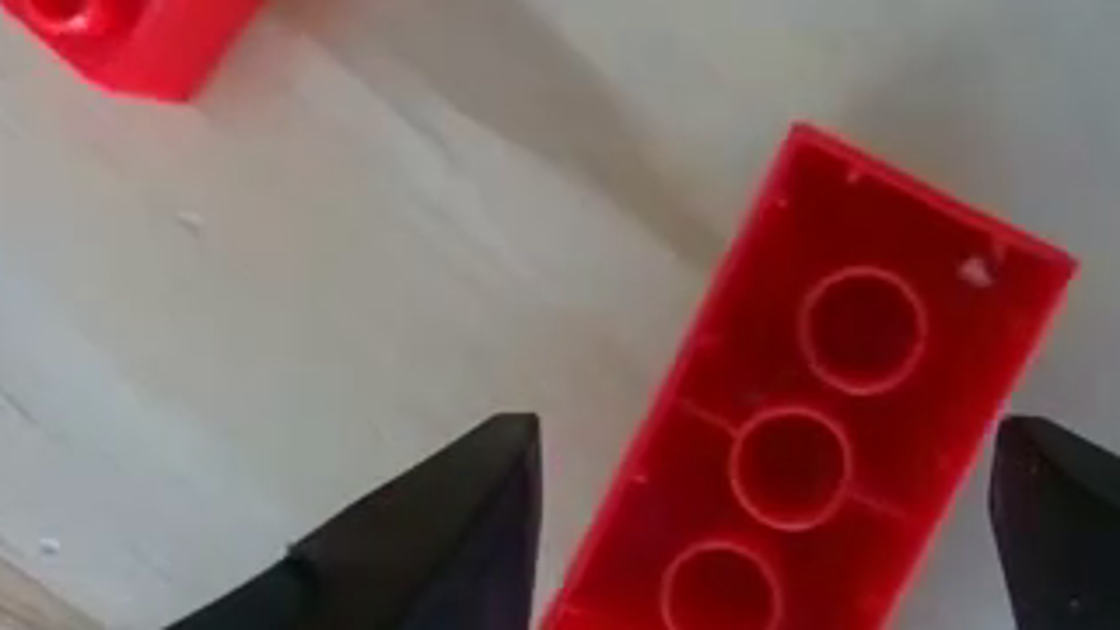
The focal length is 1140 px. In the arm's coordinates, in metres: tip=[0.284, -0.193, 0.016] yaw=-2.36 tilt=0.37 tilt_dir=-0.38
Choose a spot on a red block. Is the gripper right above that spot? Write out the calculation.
Red block: pixel (799, 460)
Going straight down, the gripper lands at: (791, 464)
Error right in the picture ≈ 0.001 m
Error up in the picture ≈ 0.001 m
Picture right, in the arm's axes = (cos(yaw), sin(yaw)) = (cos(-2.36), sin(-2.36)) = (-0.710, -0.704)
Picture up, in the arm's axes = (-sin(yaw), cos(yaw)) = (0.704, -0.710)
Move = error right × picture right + error up × picture up = 0.001 × (-0.710, -0.704) + 0.001 × (0.704, -0.710) = (0.000, -0.001) m
Goal = tip + move = (0.284, -0.193) + (0.000, -0.001) = (0.284, -0.194) m
Distance to move = √(0.000² + (-0.001)²) = 0.001 m
Lined up (within 0.02 m)? 0.001 < 0.02, so yes
